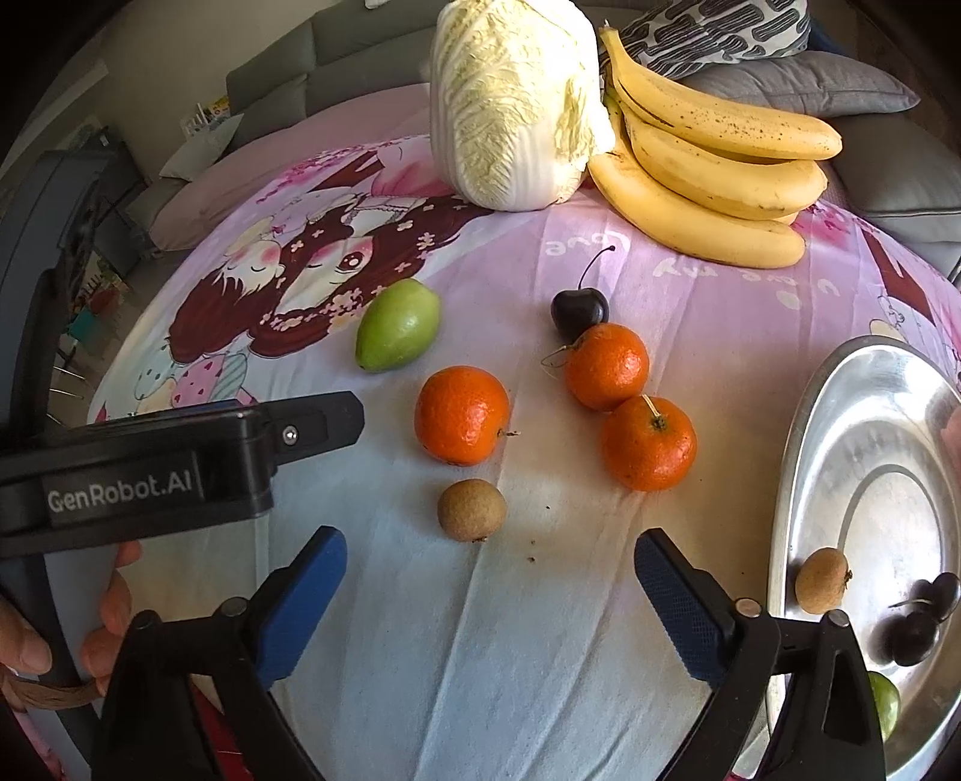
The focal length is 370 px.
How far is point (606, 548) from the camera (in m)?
0.13
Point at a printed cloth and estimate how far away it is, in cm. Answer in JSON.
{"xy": [540, 661], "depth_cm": 11.2}
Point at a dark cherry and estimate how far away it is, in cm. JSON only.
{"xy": [579, 312], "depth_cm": 16.0}
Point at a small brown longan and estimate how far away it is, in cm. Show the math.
Location: (471, 509)
Endpoints: (437, 510), (507, 510)
Size in the image = 507 - 437 = 70 px
Real size ≈ 2.6 cm
Depth = focal length · real size / size in the image = 370 · 2.6 / 70 = 13.7 cm
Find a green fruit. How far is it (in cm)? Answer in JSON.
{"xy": [397, 325], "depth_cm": 16.9}
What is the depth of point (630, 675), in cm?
10.3
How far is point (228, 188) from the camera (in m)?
0.65
